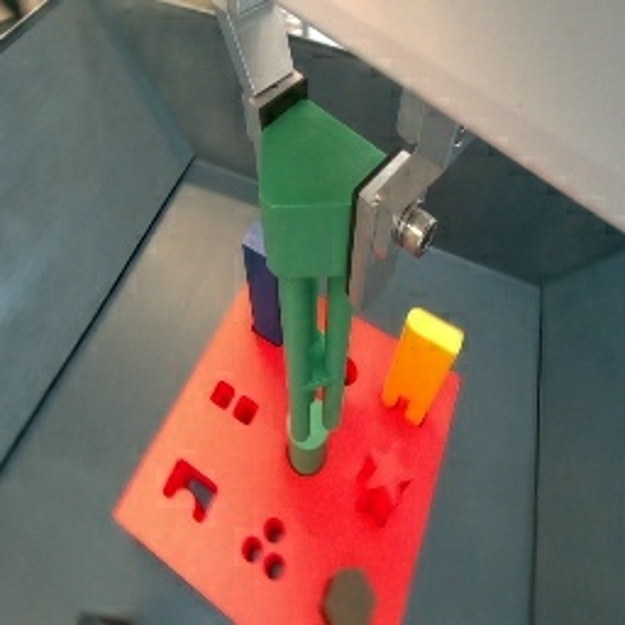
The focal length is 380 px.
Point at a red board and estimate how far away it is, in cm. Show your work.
Pixel: (267, 543)
Edges: (176, 404), (422, 540)
Size in pixels = sqrt((422 - 176)^2 + (540 - 404)^2) = 281 px
Actual size ≈ 23.0 cm
Distance = focal length * actual size / size in pixels = 380 * 23.0 / 281 = 31.1 cm
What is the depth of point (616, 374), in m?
0.358
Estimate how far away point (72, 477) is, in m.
0.369
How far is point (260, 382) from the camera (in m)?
0.361
